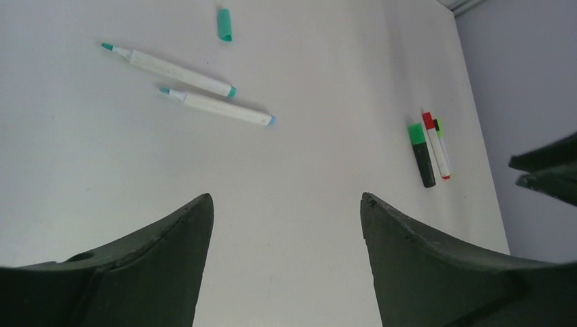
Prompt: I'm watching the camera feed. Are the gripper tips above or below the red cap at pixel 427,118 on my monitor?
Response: below

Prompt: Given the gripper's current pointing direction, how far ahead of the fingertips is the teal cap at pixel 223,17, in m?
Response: 0.221m

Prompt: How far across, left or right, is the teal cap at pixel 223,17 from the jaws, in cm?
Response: left by 6.5cm

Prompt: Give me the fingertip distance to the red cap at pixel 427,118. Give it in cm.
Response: 44.6cm

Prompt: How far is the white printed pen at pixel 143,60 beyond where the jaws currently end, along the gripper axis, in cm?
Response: 13.6cm

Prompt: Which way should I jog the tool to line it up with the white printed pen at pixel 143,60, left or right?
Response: left

